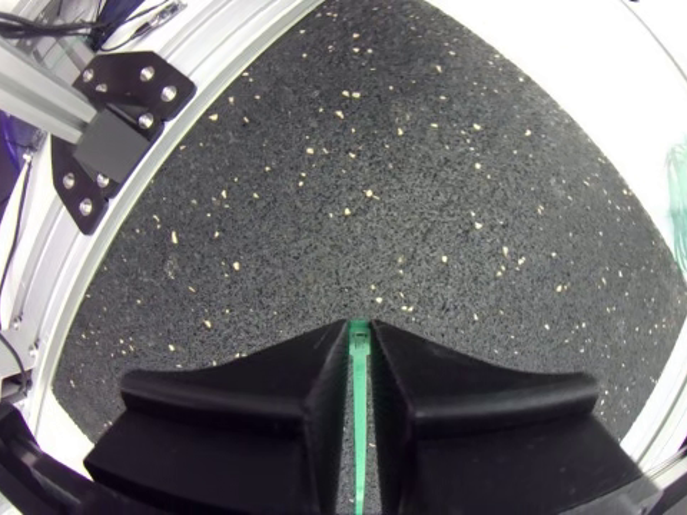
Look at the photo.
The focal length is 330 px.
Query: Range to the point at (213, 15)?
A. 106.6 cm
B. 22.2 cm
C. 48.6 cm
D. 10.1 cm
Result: B
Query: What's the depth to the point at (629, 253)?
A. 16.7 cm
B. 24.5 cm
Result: B
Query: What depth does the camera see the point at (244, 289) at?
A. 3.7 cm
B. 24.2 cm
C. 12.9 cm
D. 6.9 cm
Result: B
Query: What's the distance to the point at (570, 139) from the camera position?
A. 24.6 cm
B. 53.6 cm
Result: A
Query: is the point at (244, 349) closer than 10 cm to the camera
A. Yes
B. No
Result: B
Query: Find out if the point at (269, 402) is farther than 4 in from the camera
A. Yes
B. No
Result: B
